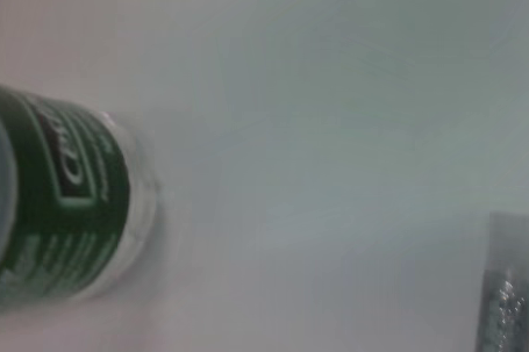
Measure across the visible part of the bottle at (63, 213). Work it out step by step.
Actual size ≈ 5.2 cm
Opposite edges: (63, 101), (63, 301)
Size in pixels = 301 − 101 = 200 px
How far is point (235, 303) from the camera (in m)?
0.22
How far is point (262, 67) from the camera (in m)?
0.23
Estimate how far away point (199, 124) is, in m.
0.23
